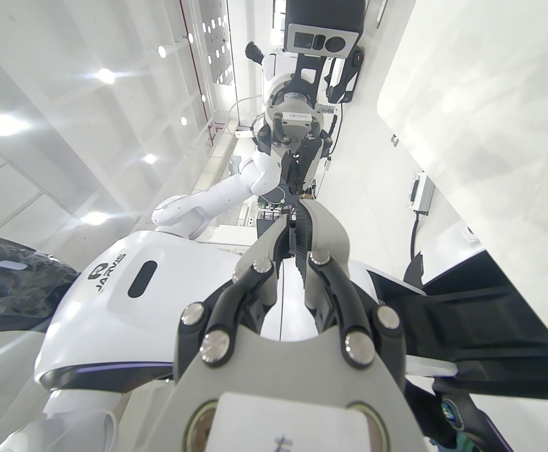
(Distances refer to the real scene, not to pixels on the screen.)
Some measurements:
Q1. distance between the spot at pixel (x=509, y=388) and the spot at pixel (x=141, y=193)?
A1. ~20 ft

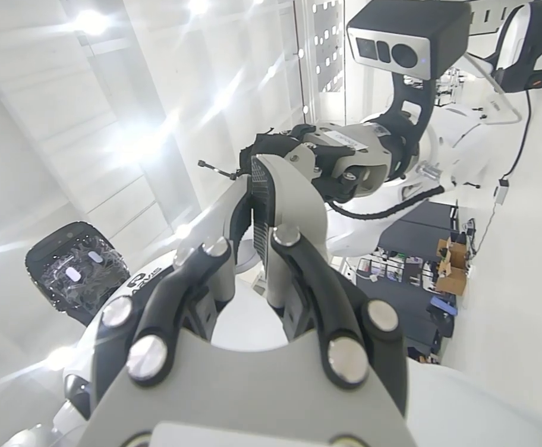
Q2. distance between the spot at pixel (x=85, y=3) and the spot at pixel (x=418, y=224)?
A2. ~22 ft

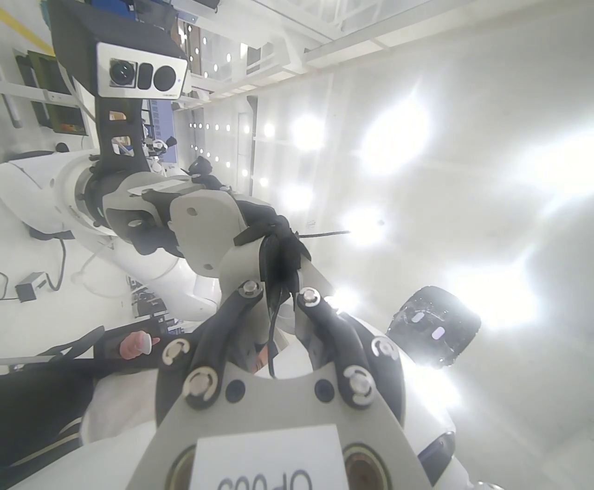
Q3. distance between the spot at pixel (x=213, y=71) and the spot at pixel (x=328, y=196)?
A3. ~16 ft

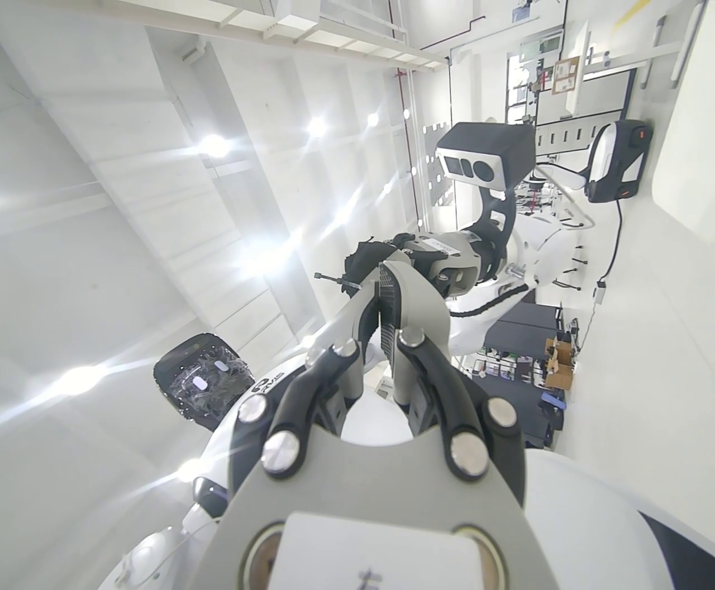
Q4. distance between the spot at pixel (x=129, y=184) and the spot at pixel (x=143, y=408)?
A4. ~10 ft

